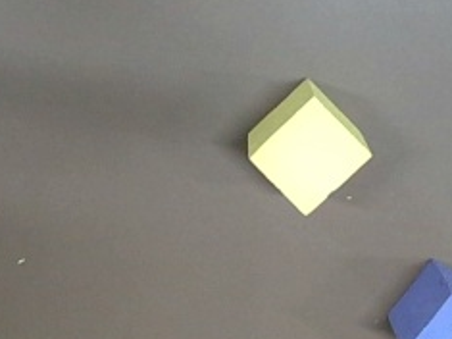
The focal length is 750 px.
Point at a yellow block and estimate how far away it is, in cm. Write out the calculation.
Position in the image: (308, 149)
Edges: (272, 182), (342, 113)
Span in pixels = sqrt((342 - 272)**2 + (182 - 113)**2) = 98 px
Physical span ~ 6.7 cm
Distance from the camera = focal length * physical span / span in pixels = 750 * 6.7 / 98 = 51.3 cm
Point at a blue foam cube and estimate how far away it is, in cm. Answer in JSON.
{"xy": [445, 307], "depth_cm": 52.9}
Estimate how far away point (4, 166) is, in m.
0.564
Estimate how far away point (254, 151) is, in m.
0.507
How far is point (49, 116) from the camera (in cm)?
55.6
